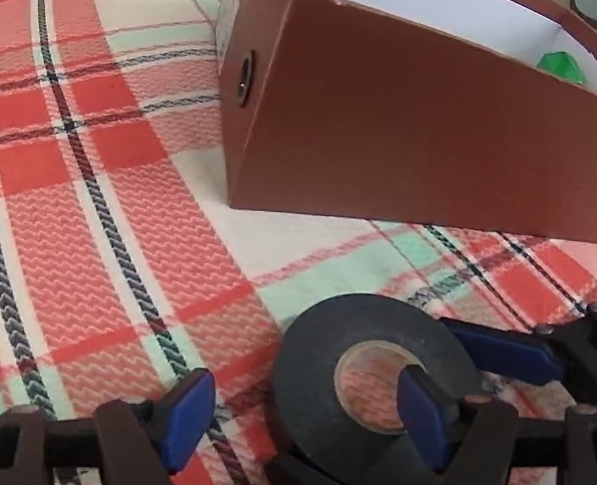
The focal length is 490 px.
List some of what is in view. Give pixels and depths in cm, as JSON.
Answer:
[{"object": "plaid tablecloth", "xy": [22, 180], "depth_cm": 19.6}, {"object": "brown box", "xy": [444, 147], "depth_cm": 20.6}, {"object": "black tape roll", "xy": [372, 398], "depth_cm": 15.2}]

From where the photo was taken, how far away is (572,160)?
0.739ft

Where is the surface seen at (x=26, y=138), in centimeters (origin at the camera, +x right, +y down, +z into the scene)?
(-13.4, -5.3, 21.3)

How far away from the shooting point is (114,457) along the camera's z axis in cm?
7.3

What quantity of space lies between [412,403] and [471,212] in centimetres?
15.6

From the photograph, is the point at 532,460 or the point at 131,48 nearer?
the point at 532,460

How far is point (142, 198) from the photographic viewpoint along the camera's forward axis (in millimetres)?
210

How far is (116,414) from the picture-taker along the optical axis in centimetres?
9.0

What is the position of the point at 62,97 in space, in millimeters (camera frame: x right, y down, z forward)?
(-129, -80, 240)

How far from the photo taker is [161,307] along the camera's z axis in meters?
0.18

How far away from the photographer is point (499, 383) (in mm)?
188

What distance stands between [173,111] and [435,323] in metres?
0.17

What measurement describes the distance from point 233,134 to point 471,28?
249 millimetres

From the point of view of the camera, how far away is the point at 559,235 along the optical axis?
0.932 ft

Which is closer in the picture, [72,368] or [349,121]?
[72,368]

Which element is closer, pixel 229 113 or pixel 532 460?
pixel 532 460

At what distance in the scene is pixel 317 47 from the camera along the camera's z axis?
0.16 metres

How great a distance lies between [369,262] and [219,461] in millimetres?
113
